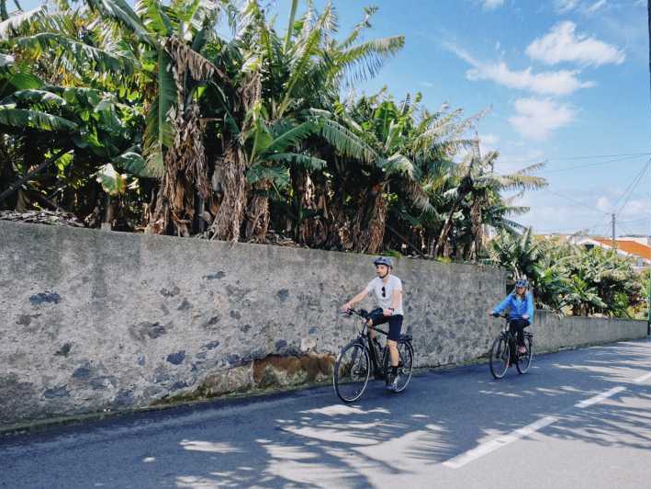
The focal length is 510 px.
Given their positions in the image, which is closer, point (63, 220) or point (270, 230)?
point (63, 220)

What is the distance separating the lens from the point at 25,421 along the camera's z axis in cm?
520

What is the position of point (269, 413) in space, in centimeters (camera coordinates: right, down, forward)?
(-67, 204, 621)

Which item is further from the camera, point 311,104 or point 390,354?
point 311,104

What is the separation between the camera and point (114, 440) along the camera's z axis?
4950mm

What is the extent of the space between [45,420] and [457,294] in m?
9.01

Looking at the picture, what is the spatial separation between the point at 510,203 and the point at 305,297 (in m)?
11.5

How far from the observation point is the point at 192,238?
6.88 metres

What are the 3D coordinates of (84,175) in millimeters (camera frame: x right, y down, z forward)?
(-4421, -1270, 9494)

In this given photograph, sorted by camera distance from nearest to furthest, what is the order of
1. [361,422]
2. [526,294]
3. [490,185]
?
[361,422] < [526,294] < [490,185]

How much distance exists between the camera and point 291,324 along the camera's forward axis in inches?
316

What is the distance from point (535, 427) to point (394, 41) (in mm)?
7053

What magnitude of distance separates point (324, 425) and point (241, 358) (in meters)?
2.00

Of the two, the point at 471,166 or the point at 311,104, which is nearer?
the point at 311,104

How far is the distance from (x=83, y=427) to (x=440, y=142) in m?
9.88

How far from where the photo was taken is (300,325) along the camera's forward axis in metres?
8.18

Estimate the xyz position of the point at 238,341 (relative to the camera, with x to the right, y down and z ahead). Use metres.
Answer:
(-1.24, 1.38, 7.31)

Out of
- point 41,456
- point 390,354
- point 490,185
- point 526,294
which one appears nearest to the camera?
point 41,456

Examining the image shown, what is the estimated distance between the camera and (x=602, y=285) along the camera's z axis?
28.0 metres

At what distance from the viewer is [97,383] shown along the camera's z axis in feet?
19.0

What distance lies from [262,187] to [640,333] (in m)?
30.2

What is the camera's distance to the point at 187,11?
7.90m

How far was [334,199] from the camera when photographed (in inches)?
454
